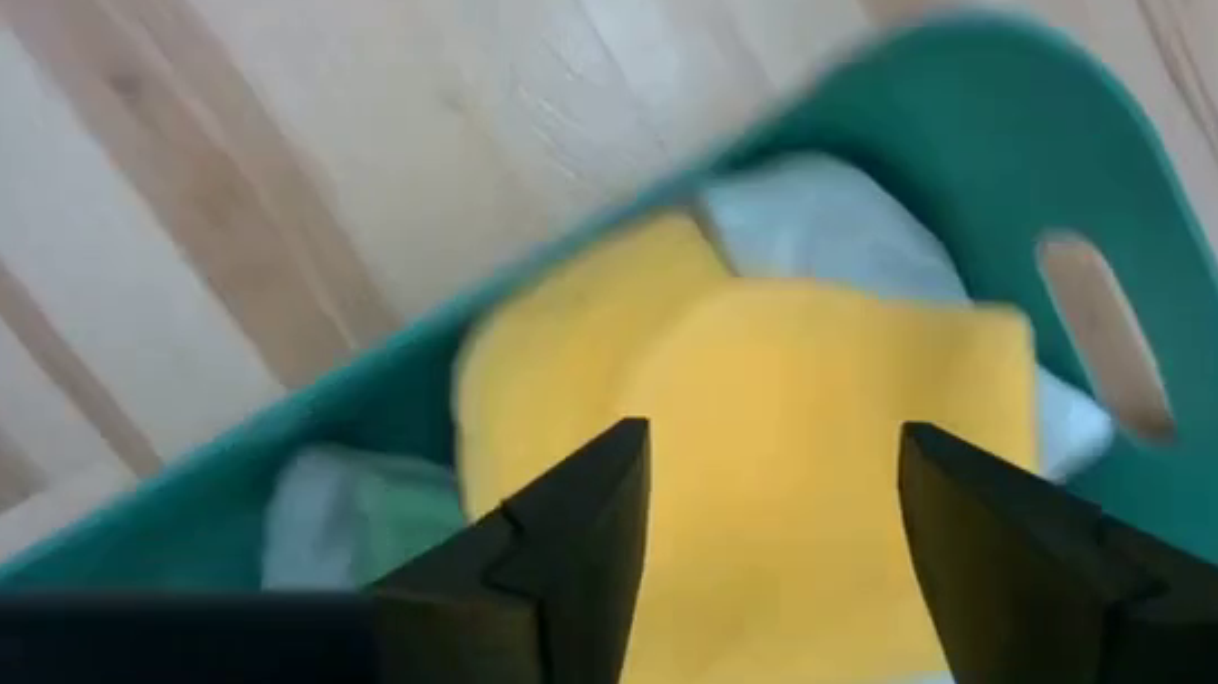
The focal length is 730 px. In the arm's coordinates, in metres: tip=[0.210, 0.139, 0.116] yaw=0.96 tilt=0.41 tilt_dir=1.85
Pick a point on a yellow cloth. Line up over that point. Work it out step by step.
Yellow cloth: at (754, 390)
Going straight down, the gripper lands at: (693, 400)
Gap right in the picture ≈ 0.014 m
Gap up in the picture ≈ 0.003 m
Picture right, in the arm's axes = (cos(yaw), sin(yaw)) = (cos(0.96), sin(0.96)) = (0.574, 0.819)
Picture up, in the arm's axes = (-sin(yaw), cos(yaw)) = (-0.819, 0.574)
Move = gap right × picture right + gap up × picture up = 0.014 × (0.574, 0.819) + 0.003 × (-0.819, 0.574) = (0.006, 0.013) m
Target = tip + move = (0.210, 0.139) + (0.006, 0.013) = (0.216, 0.152) m
Length of the move = √(0.006² + 0.013²) = 0.014 m
Lined up before moving (within 0.02 m)? 0.014 < 0.02, so yes
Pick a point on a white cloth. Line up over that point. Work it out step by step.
White cloth: at (825, 222)
Going straight down, the gripper lands at: (693, 400)
Gap right in the picture ≈ 0.036 m
Gap up in the picture ≈ 0.041 m
Picture right, in the arm's axes = (cos(yaw), sin(yaw)) = (cos(0.96), sin(0.96)) = (0.574, 0.819)
Picture up, in the arm's axes = (-sin(yaw), cos(yaw)) = (-0.819, 0.574)
Move = gap right × picture right + gap up × picture up = 0.036 × (0.574, 0.819) + 0.041 × (-0.819, 0.574) = (-0.013, 0.053) m
Target = tip + move = (0.210, 0.139) + (-0.013, 0.053) = (0.197, 0.192) m
Length of the move = √((-0.013)² + 0.053²) = 0.055 m
Lined up before moving (within 0.02 m)? 0.055 ≥ 0.02, so no
